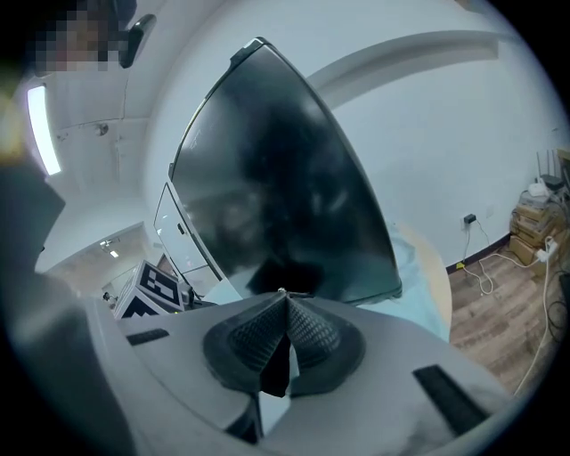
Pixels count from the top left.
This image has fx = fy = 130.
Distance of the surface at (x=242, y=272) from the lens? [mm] 300 mm.
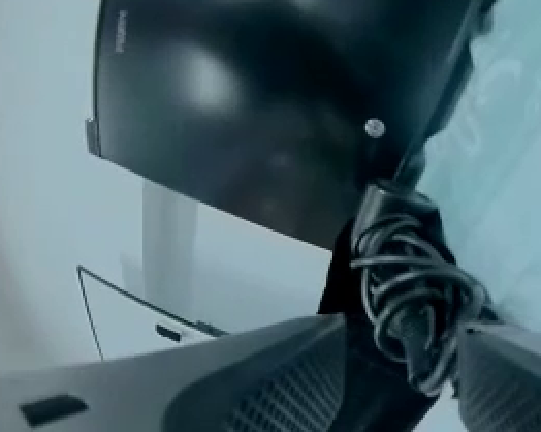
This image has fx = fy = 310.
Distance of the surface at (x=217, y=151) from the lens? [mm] 409 mm.
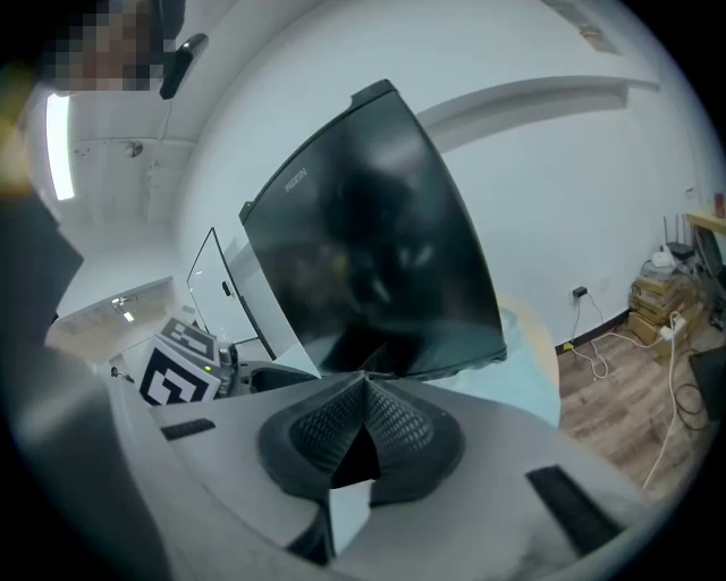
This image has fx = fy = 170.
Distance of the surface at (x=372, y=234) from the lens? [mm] 229 mm.
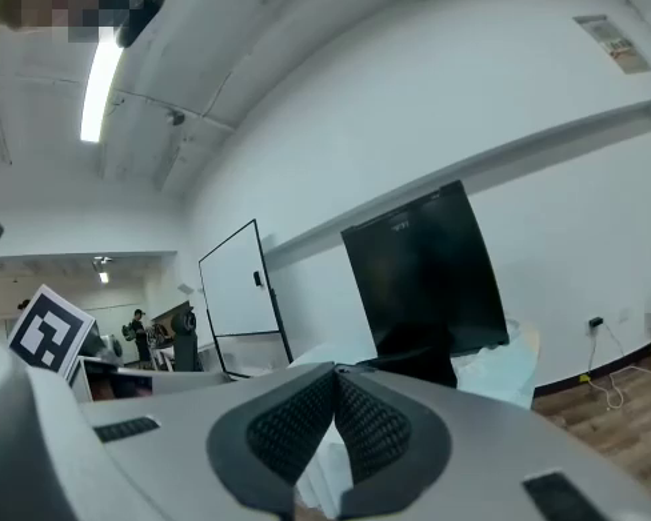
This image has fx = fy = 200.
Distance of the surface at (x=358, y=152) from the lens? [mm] 1124 mm.
